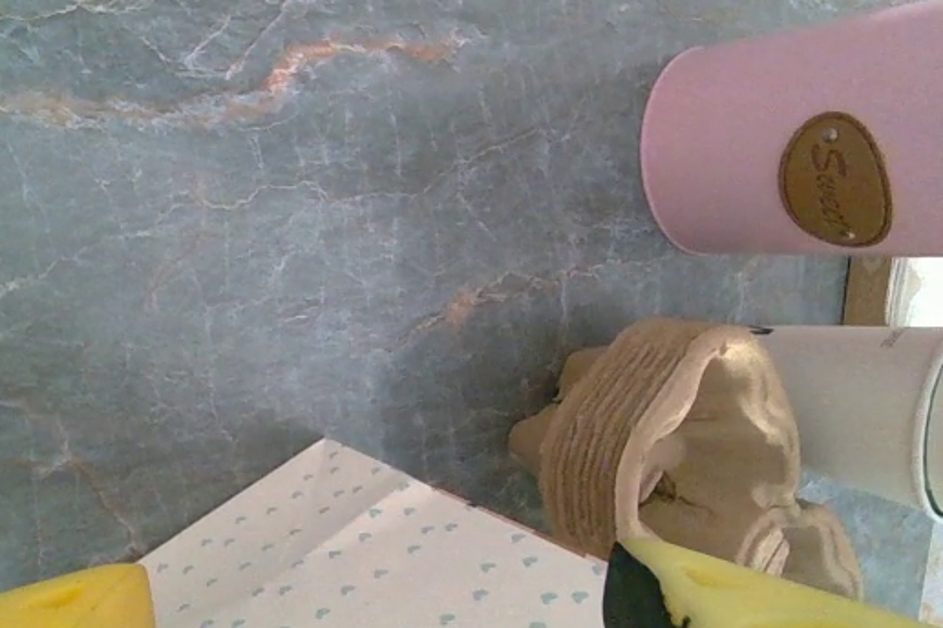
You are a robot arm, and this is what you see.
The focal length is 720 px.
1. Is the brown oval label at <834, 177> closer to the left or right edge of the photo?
right
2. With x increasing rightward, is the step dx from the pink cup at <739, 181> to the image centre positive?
no
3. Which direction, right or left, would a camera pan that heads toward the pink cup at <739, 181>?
right
